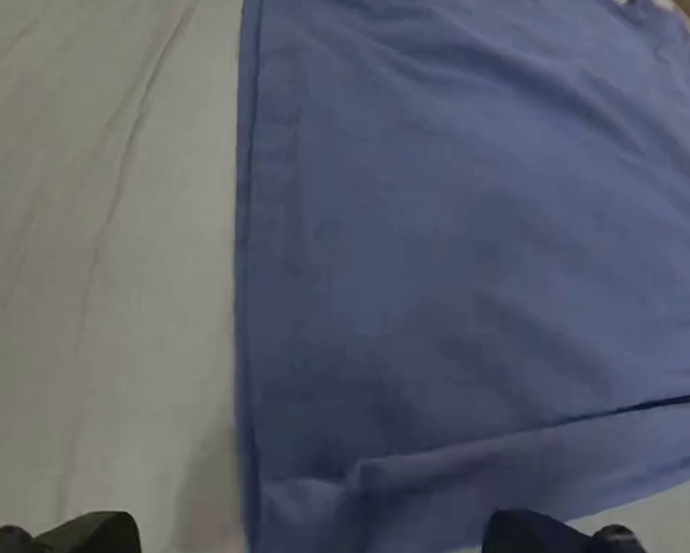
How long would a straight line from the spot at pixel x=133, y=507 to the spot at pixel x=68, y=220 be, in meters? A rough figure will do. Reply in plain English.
My estimate is 0.11 m.
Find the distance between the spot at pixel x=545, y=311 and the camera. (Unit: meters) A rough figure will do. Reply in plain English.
Somewhere near 0.17 m.
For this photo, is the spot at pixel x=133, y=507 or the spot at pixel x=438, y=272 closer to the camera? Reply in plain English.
The spot at pixel x=133, y=507 is nearer.
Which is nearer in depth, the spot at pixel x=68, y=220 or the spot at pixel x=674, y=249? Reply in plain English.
Going with the spot at pixel x=68, y=220.
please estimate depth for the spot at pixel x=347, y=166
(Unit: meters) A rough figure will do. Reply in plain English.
0.18 m or so.
